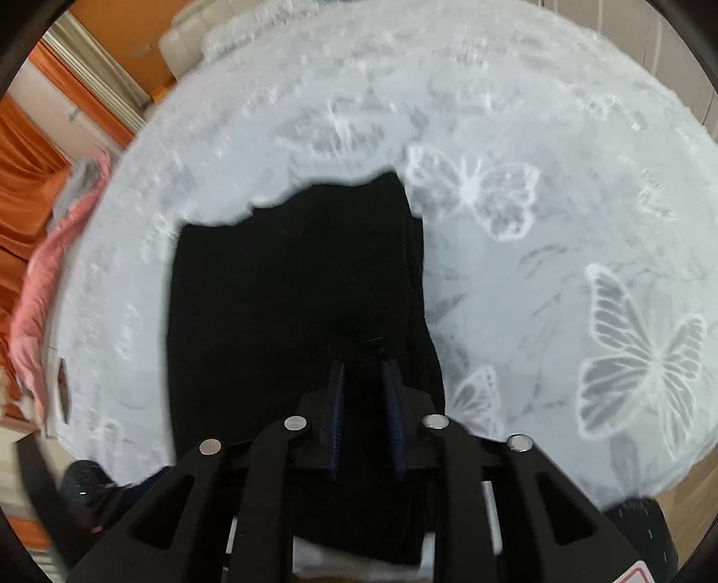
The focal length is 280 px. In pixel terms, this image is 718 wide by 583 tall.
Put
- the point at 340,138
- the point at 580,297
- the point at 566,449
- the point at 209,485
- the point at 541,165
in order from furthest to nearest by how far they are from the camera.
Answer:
1. the point at 340,138
2. the point at 541,165
3. the point at 580,297
4. the point at 566,449
5. the point at 209,485

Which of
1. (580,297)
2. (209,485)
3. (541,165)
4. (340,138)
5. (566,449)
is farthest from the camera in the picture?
(340,138)

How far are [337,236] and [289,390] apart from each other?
0.102 metres

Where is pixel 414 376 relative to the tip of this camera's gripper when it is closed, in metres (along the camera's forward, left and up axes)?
(0.007, -0.026, -0.001)

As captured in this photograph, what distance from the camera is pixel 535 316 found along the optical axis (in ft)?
0.482

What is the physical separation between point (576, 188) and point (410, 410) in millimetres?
219

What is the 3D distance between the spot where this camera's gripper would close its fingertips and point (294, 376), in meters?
0.049

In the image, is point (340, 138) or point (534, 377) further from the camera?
point (340, 138)

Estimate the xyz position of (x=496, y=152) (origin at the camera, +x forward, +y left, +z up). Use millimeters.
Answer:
(194, -116, 129)

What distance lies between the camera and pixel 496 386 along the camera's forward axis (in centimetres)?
14.2

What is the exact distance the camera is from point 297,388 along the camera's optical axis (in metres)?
0.154

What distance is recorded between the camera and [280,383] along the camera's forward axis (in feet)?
0.518

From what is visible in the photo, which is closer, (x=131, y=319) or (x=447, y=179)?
(x=447, y=179)

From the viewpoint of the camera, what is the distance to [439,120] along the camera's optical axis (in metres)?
0.223

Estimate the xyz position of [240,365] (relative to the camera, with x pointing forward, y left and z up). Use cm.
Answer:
(17.0, 8.0, -4.1)

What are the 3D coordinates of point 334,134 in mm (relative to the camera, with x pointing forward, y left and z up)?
(257, 28, 179)

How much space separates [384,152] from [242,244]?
5.81 inches

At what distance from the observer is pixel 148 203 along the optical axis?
0.371 metres

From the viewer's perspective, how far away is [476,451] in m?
0.061

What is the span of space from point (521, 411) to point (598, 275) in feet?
0.355

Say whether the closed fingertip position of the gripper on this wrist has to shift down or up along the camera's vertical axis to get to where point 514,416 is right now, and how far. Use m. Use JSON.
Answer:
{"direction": "down", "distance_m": 0.028}

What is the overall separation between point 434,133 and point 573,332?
20.4 cm

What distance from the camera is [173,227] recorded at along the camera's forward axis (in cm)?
30.3

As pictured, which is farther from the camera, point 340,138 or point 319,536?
point 340,138

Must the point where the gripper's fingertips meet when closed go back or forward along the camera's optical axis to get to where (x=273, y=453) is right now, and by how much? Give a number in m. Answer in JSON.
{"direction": "back", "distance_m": 0.067}

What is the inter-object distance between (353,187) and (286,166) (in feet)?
0.370

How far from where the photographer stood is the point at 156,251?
29.8 cm
